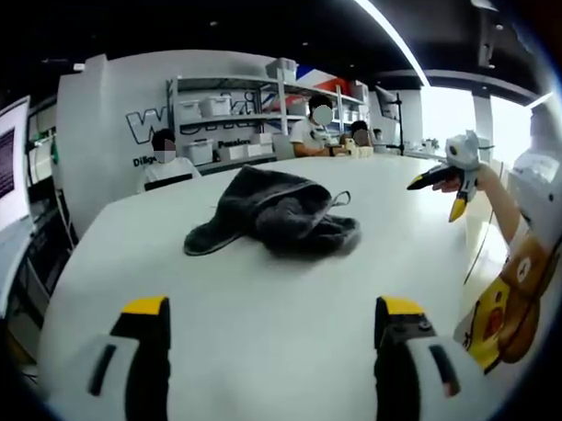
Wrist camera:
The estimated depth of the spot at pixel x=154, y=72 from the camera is 168 cm.
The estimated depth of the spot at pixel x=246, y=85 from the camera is 245 cm.
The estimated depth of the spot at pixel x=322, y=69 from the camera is 386 cm.
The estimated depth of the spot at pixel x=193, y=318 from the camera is 18 cm.
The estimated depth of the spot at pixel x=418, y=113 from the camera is 413 cm.
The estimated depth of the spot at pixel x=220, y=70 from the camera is 230 cm.
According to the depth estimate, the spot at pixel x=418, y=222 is 35 cm from the camera.
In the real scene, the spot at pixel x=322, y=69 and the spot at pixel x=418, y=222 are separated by 509 cm, point to point.
